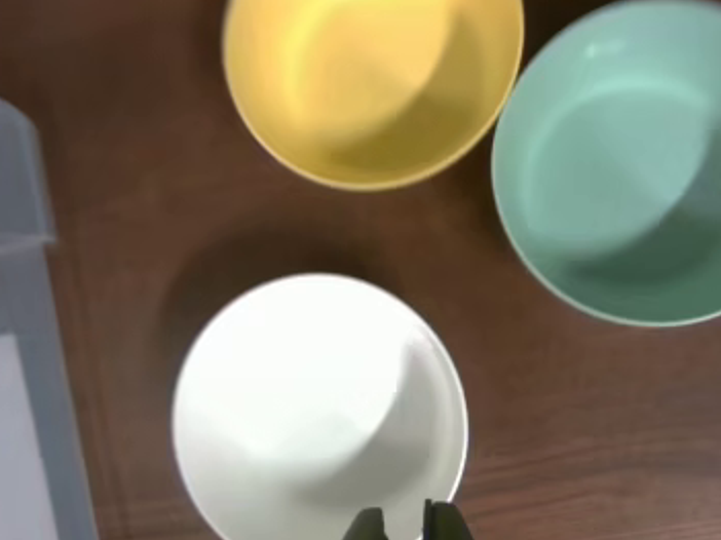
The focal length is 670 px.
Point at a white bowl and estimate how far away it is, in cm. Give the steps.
Pixel: (321, 421)
Endpoints: (176, 456), (460, 390)
Apparent size = √((460 - 176)² + (456 - 390)²) = 292 px
Physical size ≈ 12.2 cm
Distance = focal length · physical size / apparent size = 670 · 12.2 / 292 = 28.0 cm
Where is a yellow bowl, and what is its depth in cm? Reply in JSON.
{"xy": [376, 15], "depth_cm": 30.7}
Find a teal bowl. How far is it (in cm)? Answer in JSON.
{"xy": [664, 144], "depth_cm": 28.7}
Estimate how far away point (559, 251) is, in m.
0.291
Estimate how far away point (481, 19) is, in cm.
28.7
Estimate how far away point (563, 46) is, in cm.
25.6
